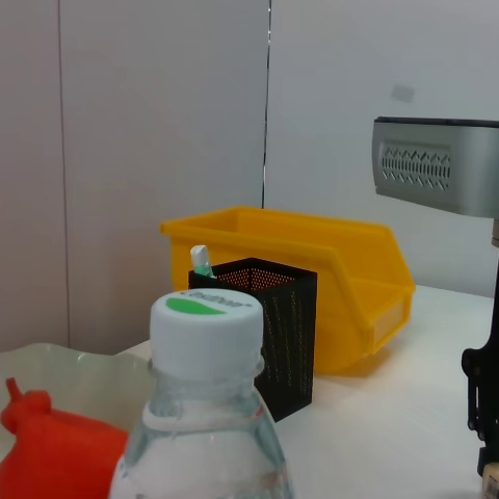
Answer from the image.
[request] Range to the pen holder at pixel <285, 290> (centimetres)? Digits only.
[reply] 45.5
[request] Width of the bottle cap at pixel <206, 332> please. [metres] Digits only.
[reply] 0.031
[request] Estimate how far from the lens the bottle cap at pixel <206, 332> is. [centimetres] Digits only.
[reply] 16.7
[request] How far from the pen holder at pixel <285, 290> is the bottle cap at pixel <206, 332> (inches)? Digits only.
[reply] 11.3
